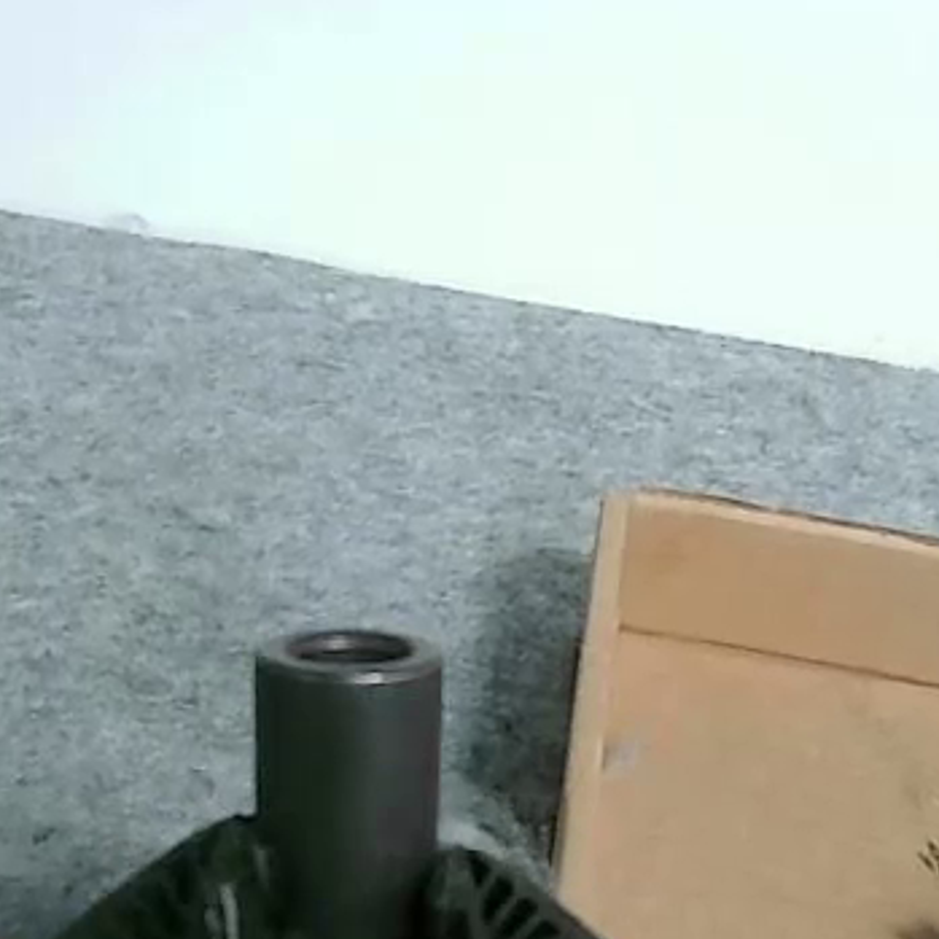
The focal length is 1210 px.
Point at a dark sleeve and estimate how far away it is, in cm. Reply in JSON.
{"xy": [345, 770], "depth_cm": 12.0}
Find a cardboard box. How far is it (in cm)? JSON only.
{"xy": [916, 617], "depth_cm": 29.3}
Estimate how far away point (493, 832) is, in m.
0.26
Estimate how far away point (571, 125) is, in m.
0.41
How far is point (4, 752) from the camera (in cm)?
26.4
